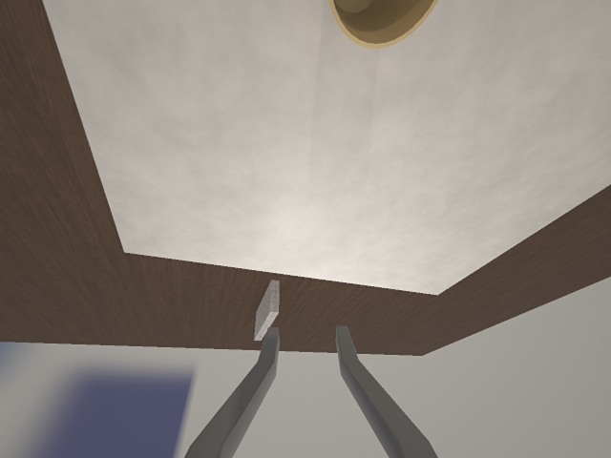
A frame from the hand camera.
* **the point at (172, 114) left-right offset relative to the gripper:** 17 centimeters to the left
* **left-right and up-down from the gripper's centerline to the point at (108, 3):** 19 centimeters to the left; 21 centimeters up
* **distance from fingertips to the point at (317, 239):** 38 centimeters
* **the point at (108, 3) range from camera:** 22 centimeters
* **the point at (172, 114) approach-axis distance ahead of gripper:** 25 centimeters
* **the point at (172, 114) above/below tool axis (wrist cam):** 12 centimeters up
